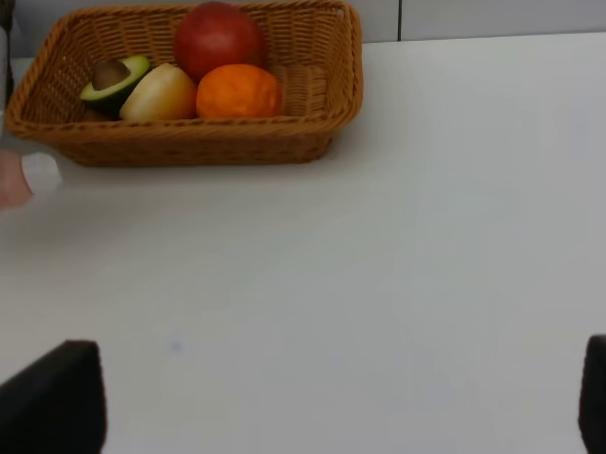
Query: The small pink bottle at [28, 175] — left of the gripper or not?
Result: yes
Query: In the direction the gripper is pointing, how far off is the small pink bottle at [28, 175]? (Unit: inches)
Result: 10.3 inches more.
